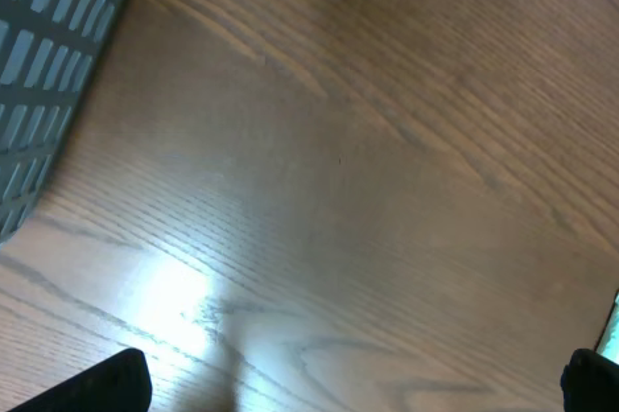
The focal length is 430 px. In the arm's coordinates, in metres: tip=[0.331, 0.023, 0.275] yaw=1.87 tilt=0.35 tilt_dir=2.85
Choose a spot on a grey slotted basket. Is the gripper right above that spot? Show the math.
Grey slotted basket: at (16, 36)
Going straight down, the gripper lands at: (286, 207)
Error right in the picture ≈ -0.125 m
Error up in the picture ≈ 0.099 m
Picture right, in the arm's axes = (cos(yaw), sin(yaw)) = (cos(1.87), sin(1.87)) = (-0.295, 0.956)
Picture up, in the arm's axes = (-sin(yaw), cos(yaw)) = (-0.956, -0.295)
Move = error right * picture right + error up * picture up = -0.125 * (-0.295, 0.956) + 0.099 * (-0.956, -0.295) = (-0.058, -0.149) m
New position = tip + move = (0.331, 0.023) + (-0.058, -0.149) = (0.273, -0.126) m
Distance to move = sqrt((-0.058)^2 + (-0.149)^2) = 0.160 m
Lined up (within 0.02 m)? 0.160 >= 0.02, so no
